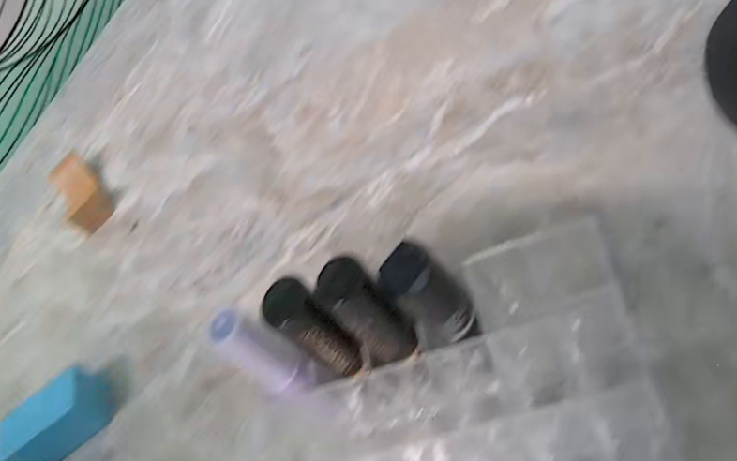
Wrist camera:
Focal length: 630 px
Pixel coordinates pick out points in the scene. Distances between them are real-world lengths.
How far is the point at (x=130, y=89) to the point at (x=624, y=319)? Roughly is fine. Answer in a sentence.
The point at (x=130, y=89) and the point at (x=624, y=319) sit about 40 cm from each other.
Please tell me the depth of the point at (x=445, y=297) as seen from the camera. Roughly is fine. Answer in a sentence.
Measured from the camera, the point at (x=445, y=297) is 29 cm away.
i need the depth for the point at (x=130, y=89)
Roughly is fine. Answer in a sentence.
The point at (x=130, y=89) has a depth from the camera of 50 cm.
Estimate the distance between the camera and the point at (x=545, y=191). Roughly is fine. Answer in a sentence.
The distance from the camera to the point at (x=545, y=191) is 30 cm.
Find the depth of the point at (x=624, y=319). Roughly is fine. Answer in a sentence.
In camera coordinates, the point at (x=624, y=319) has a depth of 27 cm.
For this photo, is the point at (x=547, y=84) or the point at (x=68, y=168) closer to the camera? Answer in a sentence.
Of the point at (x=68, y=168) and the point at (x=547, y=84), the one nearer the lens is the point at (x=547, y=84).
